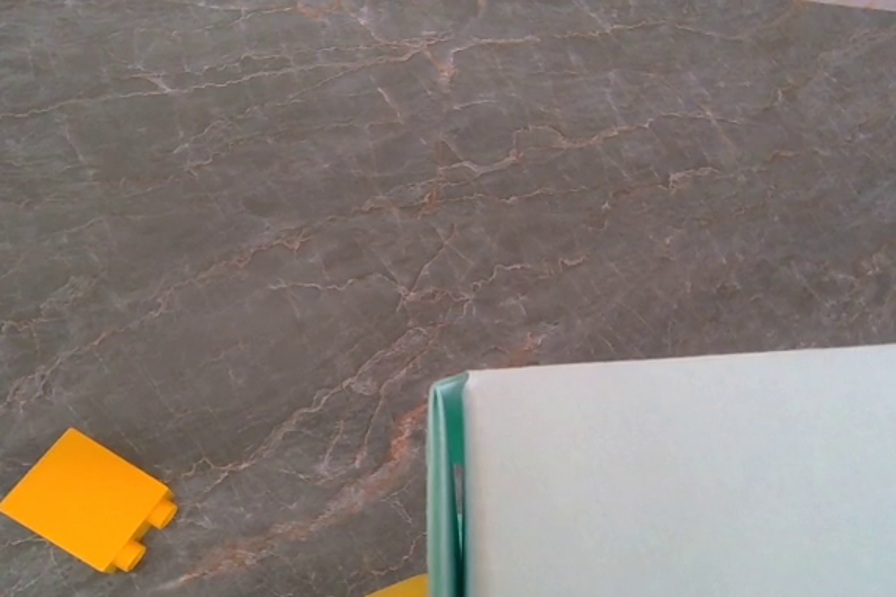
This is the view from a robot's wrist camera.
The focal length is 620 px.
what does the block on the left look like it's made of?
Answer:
it looks like it's made of plastic.
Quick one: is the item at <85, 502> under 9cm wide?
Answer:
Yes.
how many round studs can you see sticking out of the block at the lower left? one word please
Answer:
two
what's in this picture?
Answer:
a yellow-orange toy block and a pale box-like object with a green edge on a grey-brown veined surface, with a bit of something yellow peeking in at the bottom.
